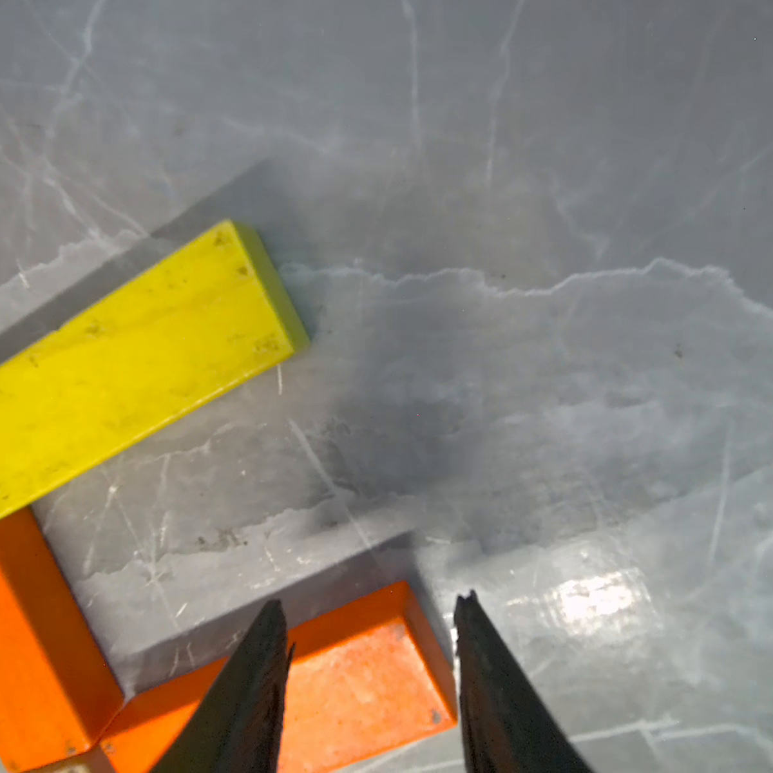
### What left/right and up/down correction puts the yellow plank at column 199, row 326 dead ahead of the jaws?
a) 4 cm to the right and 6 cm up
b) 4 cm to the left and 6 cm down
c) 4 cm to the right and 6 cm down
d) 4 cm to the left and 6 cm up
d

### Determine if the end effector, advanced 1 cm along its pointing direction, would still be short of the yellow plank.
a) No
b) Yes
b

